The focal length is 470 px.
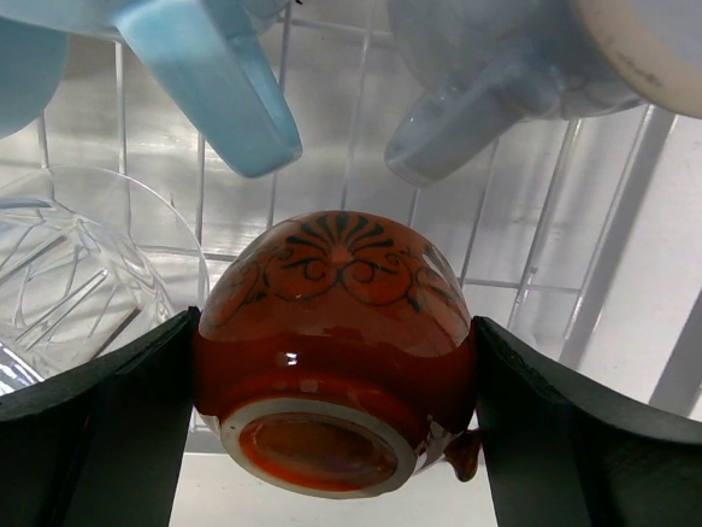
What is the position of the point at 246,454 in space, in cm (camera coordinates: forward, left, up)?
(12.1, 2.7, -4.9)

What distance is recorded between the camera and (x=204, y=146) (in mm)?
206

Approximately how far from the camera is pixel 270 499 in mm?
286

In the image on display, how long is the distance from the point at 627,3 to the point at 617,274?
0.674 ft

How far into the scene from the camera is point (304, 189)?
216 millimetres

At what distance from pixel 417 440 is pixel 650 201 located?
0.192 metres

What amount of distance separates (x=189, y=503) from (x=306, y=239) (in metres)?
0.238

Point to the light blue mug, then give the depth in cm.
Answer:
(210, 78), 8.5 cm

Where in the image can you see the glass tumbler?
(47,277)

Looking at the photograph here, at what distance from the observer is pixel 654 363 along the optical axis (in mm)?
265

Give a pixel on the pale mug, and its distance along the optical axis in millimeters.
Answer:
[491,60], 99 millimeters

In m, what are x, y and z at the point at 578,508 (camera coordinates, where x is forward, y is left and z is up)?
(0.074, -0.036, -0.039)

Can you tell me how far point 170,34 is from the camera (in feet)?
0.249

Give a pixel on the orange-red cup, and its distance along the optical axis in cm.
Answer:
(337, 339), 10.3 cm

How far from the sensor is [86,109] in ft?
0.648

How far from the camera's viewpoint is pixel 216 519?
0.949ft

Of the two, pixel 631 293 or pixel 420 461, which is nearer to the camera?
pixel 420 461

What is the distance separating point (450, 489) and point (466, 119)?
0.837 feet

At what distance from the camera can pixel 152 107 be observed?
0.199 m

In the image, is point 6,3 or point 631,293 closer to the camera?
point 6,3

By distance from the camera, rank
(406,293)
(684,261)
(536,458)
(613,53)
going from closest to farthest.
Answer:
(613,53), (536,458), (406,293), (684,261)
